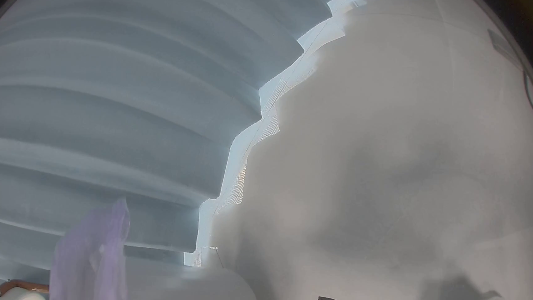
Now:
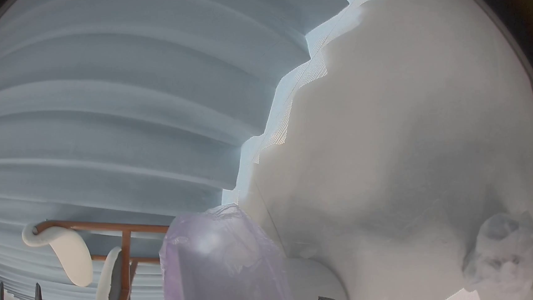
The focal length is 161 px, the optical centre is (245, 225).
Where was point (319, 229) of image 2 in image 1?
out of view
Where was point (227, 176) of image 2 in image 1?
[185, 241]
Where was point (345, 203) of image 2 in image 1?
[300, 281]
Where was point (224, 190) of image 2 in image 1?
[184, 253]
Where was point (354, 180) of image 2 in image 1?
[308, 257]
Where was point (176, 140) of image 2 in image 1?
[130, 206]
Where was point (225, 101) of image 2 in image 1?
[177, 167]
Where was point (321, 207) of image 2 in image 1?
[277, 282]
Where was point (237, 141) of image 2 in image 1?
[193, 203]
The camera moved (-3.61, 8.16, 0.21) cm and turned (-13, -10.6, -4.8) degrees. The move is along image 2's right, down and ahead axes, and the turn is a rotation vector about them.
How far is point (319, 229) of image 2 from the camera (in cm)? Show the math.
Match in image 1: out of view, so can't triangulate
Depth ≈ 28.4 cm
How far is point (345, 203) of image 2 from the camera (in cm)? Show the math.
Match in image 1: (300, 281)
Lens distortion: too large to triangulate
Depth ≈ 23.9 cm
